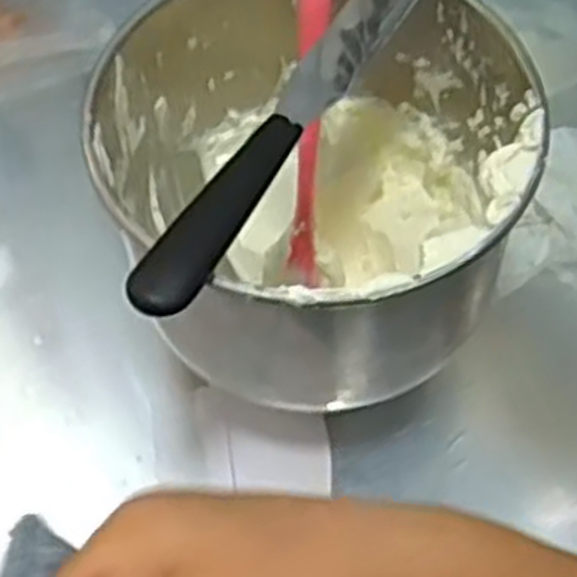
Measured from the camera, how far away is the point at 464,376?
1.502m

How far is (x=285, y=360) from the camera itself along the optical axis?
0.552 metres

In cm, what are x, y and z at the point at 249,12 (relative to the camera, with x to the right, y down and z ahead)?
(-2.2, -16.2, 59.4)

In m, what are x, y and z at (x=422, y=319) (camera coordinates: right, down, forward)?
(0.080, 0.018, 0.596)

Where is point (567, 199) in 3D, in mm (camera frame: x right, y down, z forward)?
(200, -64, 711)

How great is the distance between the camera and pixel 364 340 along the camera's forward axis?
58.3cm

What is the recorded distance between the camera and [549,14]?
0.817 meters

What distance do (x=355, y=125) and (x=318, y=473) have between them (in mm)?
222

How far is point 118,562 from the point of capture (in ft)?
1.012

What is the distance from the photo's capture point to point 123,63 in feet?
1.775

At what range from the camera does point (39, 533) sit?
32.8 cm

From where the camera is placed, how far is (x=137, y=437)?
2.120 feet

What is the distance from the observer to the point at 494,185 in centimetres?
48.3

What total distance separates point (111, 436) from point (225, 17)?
0.266 m

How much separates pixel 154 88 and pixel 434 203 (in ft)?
0.661
